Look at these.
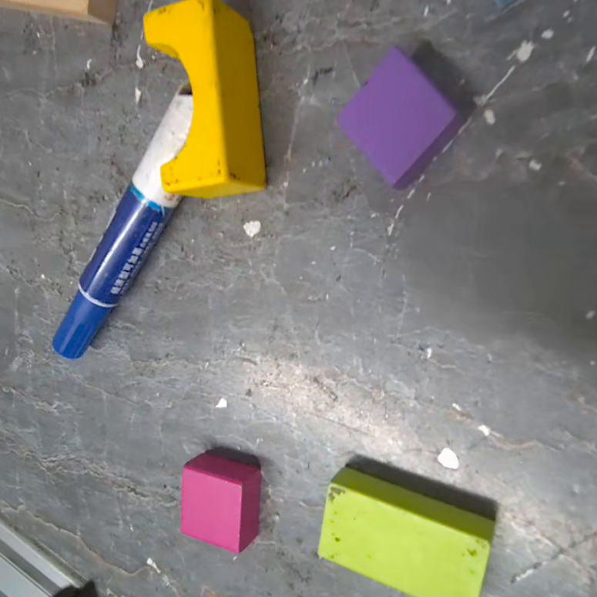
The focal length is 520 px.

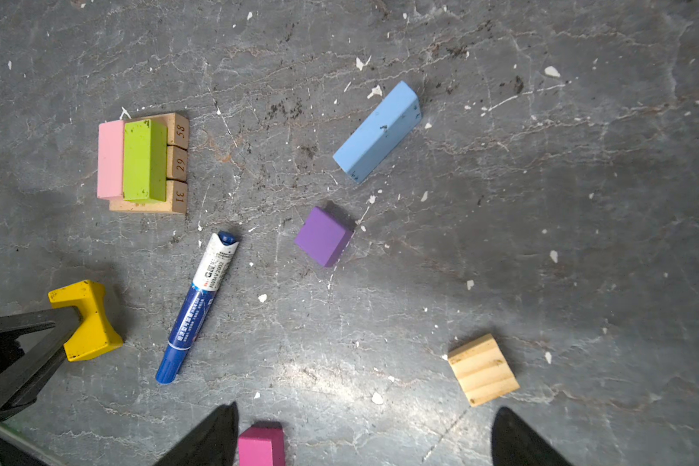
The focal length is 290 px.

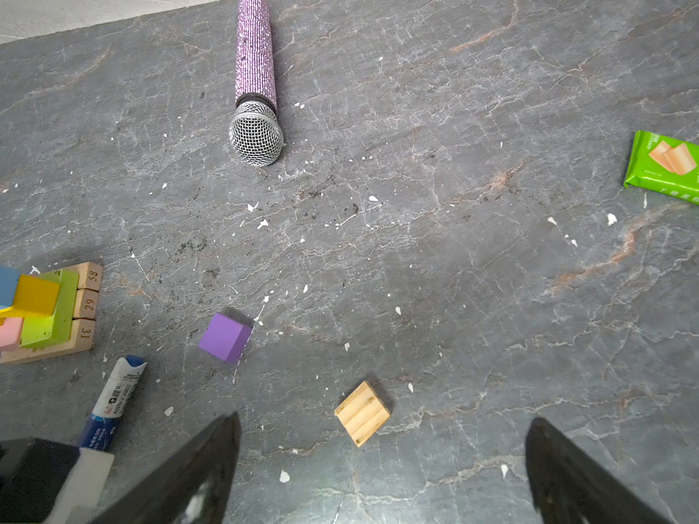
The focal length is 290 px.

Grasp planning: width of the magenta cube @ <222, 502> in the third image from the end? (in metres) 0.034 metres
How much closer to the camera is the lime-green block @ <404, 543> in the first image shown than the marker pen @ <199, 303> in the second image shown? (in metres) 0.044 metres
